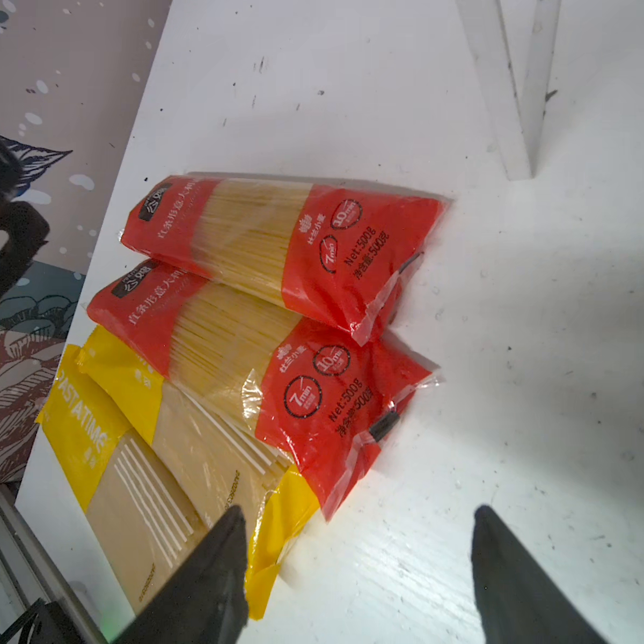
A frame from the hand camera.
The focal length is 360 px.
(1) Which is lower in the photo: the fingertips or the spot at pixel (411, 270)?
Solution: the fingertips
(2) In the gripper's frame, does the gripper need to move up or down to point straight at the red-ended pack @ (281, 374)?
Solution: down
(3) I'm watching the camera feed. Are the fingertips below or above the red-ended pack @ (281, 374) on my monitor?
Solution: below
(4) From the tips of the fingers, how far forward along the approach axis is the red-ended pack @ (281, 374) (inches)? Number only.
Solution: 4.1
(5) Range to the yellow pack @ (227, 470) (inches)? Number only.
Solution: 9.0
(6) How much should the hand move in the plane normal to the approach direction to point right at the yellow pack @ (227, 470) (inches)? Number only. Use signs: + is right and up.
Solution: [-3.2, -3.8]
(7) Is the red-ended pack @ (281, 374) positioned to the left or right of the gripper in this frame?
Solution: left
